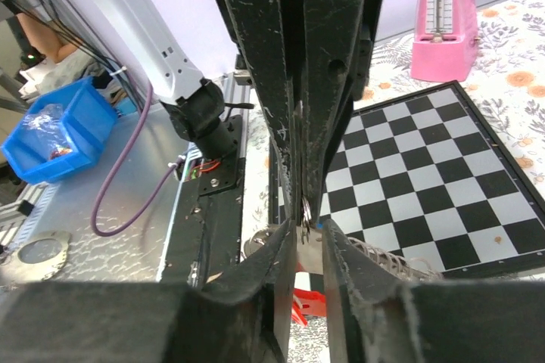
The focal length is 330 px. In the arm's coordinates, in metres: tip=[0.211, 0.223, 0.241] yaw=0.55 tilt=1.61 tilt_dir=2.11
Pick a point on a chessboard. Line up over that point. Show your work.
Chessboard: at (431, 194)
Spot straight below the gripper: (323, 252)
Error right in the picture ≈ 0.084 m
Error up in the picture ≈ 0.169 m
Picture right, in the arm's axes = (cos(yaw), sin(yaw)) = (cos(0.55), sin(0.55)) = (0.853, 0.523)
Picture up, in the arm's axes = (-sin(yaw), cos(yaw)) = (-0.523, 0.853)
Move = error right · picture right + error up · picture up = 0.084 · (0.853, 0.523) + 0.169 · (-0.523, 0.853) = (-0.017, 0.188) m
Target = tip + move = (0.211, 0.223) + (-0.017, 0.188) = (0.194, 0.411) m
Distance to move = √((-0.017)² + 0.188²) = 0.189 m
Lined up before moving (within 0.02 m)? 0.189 ≥ 0.02, so no
